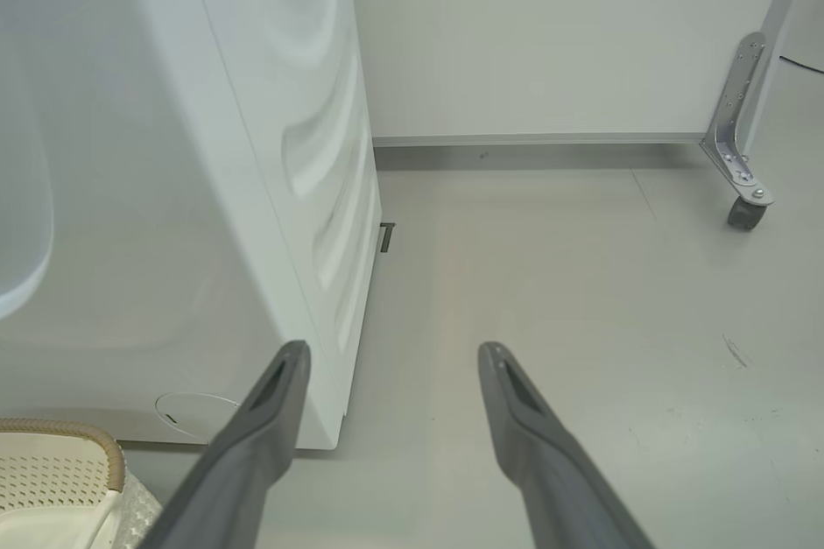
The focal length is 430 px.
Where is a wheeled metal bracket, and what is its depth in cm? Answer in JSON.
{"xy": [721, 141], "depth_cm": 67.8}
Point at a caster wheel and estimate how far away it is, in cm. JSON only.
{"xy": [744, 217], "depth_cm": 61.1}
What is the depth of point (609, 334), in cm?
52.2
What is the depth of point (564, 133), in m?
0.73
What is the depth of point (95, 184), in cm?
21.4
